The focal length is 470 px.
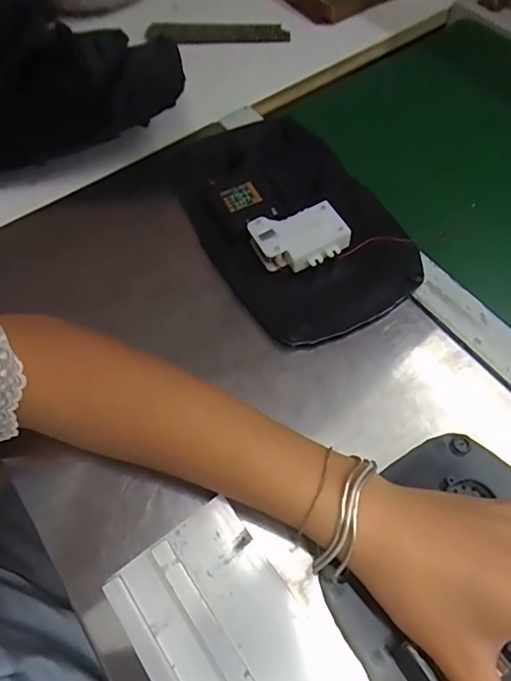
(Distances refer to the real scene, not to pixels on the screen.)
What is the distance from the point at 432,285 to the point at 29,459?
31.6 centimetres

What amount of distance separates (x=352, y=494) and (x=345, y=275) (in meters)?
0.183

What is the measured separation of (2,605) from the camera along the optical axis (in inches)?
14.77

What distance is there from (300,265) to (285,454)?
0.157 m

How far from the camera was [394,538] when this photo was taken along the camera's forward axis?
8.41 inches

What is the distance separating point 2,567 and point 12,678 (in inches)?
4.43

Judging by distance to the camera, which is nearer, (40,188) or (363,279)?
(363,279)

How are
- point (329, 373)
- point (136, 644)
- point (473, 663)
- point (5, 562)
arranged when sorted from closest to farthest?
1. point (473, 663)
2. point (136, 644)
3. point (329, 373)
4. point (5, 562)

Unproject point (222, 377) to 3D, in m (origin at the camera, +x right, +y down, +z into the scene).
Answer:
(-0.023, 0.026, 0.327)

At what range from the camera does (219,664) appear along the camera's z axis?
0.226 metres

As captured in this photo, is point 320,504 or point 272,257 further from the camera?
point 272,257

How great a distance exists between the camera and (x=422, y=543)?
0.691 ft

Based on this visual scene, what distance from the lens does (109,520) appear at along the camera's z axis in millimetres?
375

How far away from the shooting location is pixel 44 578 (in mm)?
414

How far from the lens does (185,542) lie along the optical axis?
25.4 centimetres

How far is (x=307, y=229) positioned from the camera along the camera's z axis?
1.145 feet

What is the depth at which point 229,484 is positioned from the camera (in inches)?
9.63

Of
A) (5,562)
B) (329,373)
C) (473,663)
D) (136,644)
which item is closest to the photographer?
(473,663)

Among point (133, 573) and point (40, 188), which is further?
point (40, 188)

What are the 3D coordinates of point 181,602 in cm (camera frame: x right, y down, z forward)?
(-3.7, 13.2, 23.7)

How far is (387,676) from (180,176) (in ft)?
1.302

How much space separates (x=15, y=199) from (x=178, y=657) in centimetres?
41.0

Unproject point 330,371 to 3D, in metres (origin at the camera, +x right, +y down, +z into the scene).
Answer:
(0.053, 0.022, 0.331)
